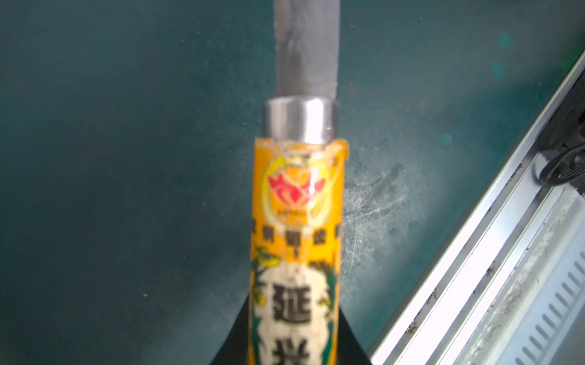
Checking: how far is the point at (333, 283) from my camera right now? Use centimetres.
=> approximately 5.2 cm
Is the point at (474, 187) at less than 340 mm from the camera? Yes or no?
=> yes
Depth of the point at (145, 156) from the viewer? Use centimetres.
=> approximately 15.1 cm
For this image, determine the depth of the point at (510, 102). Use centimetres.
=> approximately 18.9 cm
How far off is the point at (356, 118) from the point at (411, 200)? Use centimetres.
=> approximately 8.0 cm
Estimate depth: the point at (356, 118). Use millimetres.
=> approximately 172 mm
